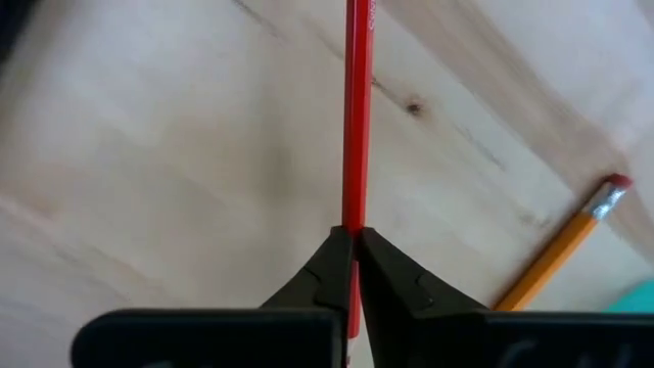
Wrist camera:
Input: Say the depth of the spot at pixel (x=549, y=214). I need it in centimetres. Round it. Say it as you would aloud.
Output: Fourteen centimetres
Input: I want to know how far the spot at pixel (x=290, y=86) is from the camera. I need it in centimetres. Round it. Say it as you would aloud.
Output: Eleven centimetres
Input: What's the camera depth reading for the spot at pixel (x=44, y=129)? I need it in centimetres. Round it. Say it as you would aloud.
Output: Eleven centimetres
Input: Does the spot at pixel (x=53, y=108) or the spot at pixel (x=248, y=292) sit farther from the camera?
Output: The spot at pixel (x=248, y=292)
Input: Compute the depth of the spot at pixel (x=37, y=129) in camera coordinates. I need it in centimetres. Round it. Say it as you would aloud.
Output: Eleven centimetres
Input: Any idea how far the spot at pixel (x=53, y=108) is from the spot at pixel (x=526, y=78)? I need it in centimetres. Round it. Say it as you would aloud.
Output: Seventeen centimetres
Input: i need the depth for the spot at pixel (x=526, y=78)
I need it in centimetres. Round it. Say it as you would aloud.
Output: Twelve centimetres
